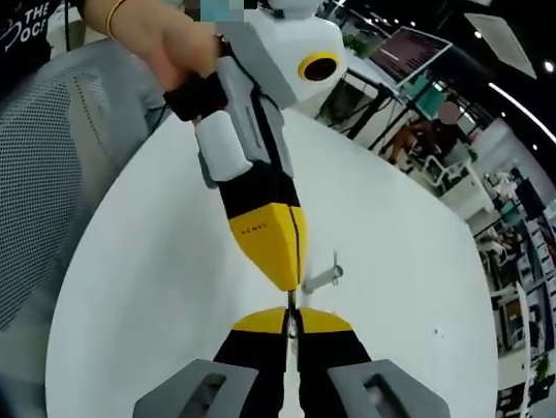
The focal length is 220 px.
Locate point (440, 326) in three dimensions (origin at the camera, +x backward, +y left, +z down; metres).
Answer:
(-0.311, -0.337, 0.244)

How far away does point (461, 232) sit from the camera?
2.090ft

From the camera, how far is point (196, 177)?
277 millimetres

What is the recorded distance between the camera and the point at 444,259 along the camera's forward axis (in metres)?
0.453

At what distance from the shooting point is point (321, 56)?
0.349ft

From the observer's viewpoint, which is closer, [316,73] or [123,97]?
[316,73]

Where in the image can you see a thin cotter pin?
(290, 305)

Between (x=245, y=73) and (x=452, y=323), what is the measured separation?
23.07 inches

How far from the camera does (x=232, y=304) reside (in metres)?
0.208

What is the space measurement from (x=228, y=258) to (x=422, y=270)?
0.393 metres

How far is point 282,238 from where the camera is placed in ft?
0.328

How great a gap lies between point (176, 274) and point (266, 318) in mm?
147

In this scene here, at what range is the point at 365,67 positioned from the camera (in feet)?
1.741

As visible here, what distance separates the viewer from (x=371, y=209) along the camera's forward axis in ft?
1.337

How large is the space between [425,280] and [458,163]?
2.243 metres

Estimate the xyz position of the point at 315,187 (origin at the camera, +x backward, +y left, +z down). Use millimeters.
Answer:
(-368, -64, -36)

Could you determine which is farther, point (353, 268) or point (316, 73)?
point (353, 268)

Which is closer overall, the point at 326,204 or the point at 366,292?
the point at 366,292
